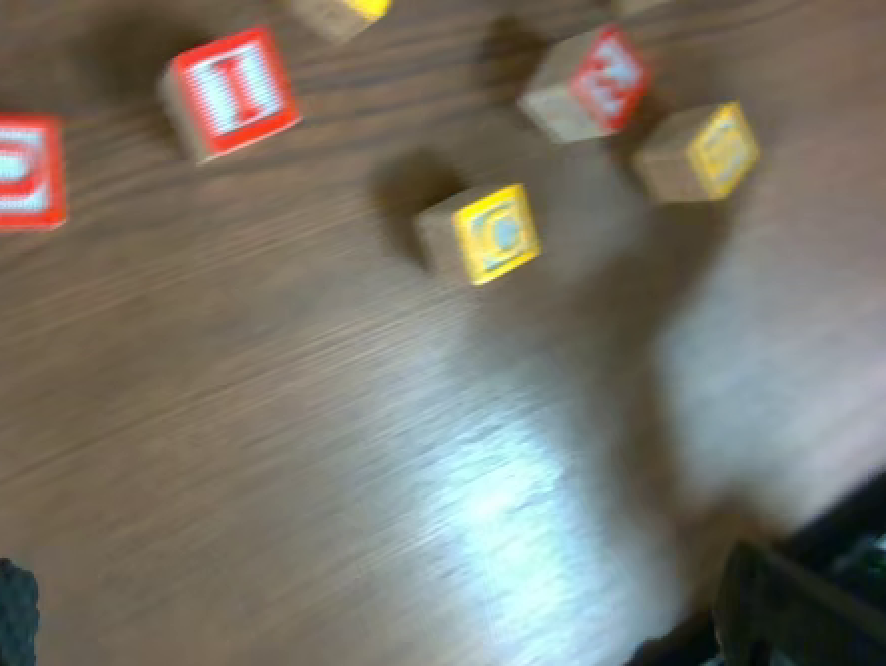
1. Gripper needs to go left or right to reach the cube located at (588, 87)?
right
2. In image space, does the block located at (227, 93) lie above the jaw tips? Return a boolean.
True
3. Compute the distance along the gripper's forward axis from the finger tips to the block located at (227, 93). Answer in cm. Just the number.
14.4
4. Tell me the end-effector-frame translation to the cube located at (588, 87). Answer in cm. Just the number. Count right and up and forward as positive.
(9.0, 5.7, 20.1)
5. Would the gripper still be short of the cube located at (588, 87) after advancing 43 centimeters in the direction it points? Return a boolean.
False
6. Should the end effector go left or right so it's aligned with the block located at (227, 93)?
left
